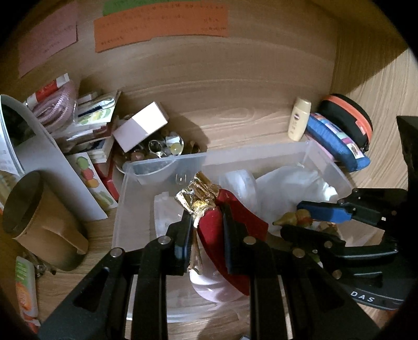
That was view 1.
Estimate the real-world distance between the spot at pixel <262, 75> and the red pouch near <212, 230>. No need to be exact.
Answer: Measured point to point, the spot at pixel <262, 75> and the red pouch near <212, 230> are 29 cm apart.
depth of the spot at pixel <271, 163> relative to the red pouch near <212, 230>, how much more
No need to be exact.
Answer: The spot at pixel <271, 163> sits deeper in the scene than the red pouch near <212, 230>, by 12 cm.
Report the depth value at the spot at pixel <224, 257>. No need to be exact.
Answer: The depth at the spot at pixel <224, 257> is 8 cm.
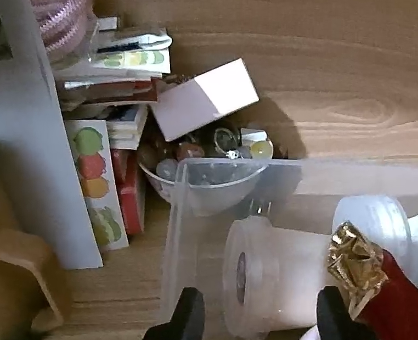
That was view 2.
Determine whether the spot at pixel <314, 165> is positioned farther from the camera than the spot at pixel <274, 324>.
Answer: yep
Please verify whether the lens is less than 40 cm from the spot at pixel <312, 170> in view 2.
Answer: yep
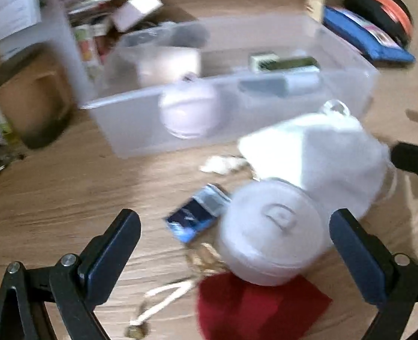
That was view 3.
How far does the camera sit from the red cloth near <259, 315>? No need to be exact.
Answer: The depth at the red cloth near <259, 315> is 12 cm.
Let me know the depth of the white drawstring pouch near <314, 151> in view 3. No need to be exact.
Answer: In camera coordinates, the white drawstring pouch near <314, 151> in view 3 has a depth of 15 cm.
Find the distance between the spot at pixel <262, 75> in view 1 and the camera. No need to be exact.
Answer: The spot at pixel <262, 75> in view 1 sits 26 cm from the camera.
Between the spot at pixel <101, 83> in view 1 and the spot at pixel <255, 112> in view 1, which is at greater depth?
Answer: Comparing the spot at pixel <255, 112> in view 1 and the spot at pixel <101, 83> in view 1, the more distant object is the spot at pixel <255, 112> in view 1.
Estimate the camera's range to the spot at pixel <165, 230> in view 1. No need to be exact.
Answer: The spot at pixel <165, 230> in view 1 sits 13 cm from the camera.
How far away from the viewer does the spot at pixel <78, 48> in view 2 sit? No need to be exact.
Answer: The camera is separated from the spot at pixel <78, 48> in view 2 by 19 cm.
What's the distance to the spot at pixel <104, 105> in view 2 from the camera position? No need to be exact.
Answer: The spot at pixel <104, 105> in view 2 has a depth from the camera of 19 cm.
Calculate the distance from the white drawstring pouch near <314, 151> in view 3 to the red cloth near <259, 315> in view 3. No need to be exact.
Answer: The Euclidean distance from the white drawstring pouch near <314, 151> in view 3 to the red cloth near <259, 315> in view 3 measures 12 cm.
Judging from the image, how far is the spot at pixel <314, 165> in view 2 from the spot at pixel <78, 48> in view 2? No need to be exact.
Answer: The actual distance between the spot at pixel <314, 165> in view 2 and the spot at pixel <78, 48> in view 2 is close to 17 cm.
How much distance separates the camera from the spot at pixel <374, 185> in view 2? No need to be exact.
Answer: The camera is separated from the spot at pixel <374, 185> in view 2 by 22 cm.
